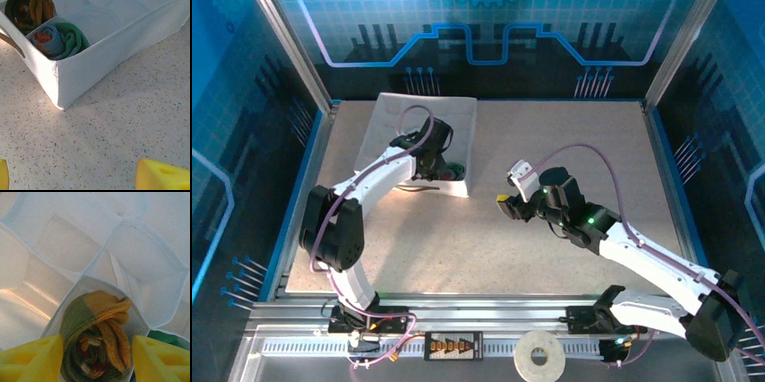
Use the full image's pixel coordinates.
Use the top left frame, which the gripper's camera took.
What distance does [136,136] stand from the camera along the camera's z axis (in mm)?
341

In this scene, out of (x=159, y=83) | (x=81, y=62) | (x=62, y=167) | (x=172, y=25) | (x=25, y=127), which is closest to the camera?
(x=81, y=62)

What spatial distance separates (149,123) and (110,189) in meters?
0.11

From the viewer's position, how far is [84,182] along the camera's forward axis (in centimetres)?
29.6

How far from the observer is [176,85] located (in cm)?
40.5

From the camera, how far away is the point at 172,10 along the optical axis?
14.97 inches

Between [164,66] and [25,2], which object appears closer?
[25,2]

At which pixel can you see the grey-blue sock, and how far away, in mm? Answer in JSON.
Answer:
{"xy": [59, 39], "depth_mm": 291}

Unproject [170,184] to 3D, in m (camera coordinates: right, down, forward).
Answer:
(0.022, 0.027, 0.073)

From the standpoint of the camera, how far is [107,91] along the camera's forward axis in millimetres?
376

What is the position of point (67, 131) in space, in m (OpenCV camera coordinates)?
(-0.040, 0.051, 0.329)

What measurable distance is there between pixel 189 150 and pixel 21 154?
23.3 cm

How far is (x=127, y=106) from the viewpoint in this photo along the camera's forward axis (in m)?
0.37

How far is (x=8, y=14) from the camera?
30.5 cm

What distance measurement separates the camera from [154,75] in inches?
16.13

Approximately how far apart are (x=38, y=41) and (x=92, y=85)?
0.366ft

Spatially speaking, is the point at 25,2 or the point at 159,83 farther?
the point at 159,83

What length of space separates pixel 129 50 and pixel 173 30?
0.460ft

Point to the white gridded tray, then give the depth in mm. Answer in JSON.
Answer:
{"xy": [114, 58], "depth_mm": 356}
